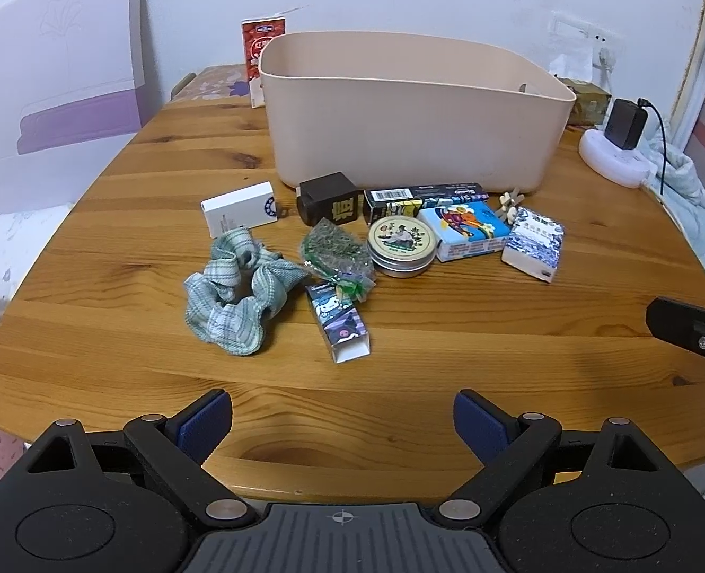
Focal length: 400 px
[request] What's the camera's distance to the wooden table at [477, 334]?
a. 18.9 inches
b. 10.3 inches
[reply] b. 10.3 inches
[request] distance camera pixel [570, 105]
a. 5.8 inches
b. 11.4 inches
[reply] b. 11.4 inches
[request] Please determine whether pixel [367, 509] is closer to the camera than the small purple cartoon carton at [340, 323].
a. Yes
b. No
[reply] a. Yes
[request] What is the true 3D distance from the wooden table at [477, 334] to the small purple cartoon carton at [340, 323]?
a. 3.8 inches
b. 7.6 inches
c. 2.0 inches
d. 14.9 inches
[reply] a. 3.8 inches
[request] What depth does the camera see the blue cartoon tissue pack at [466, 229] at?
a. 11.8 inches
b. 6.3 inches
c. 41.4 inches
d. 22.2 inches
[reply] a. 11.8 inches
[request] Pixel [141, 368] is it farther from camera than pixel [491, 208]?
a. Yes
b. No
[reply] b. No
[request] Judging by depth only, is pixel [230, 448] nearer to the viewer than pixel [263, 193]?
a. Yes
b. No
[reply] a. Yes
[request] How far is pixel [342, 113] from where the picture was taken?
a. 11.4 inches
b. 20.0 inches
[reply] a. 11.4 inches
